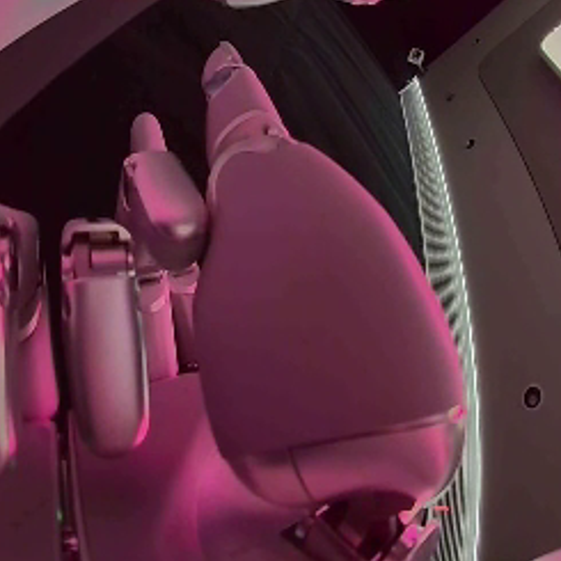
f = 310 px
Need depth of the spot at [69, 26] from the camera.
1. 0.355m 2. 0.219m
2. 0.219m
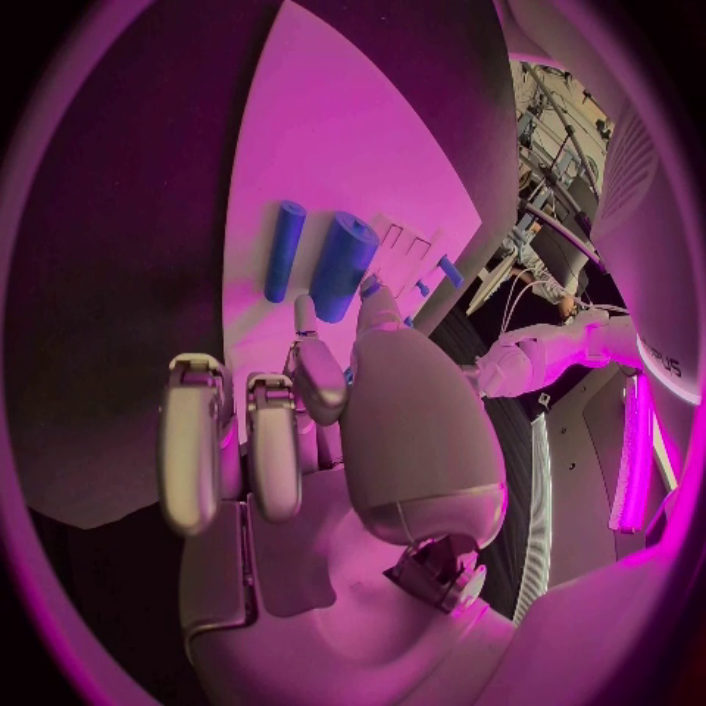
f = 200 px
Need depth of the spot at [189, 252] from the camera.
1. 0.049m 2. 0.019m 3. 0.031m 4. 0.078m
4. 0.078m
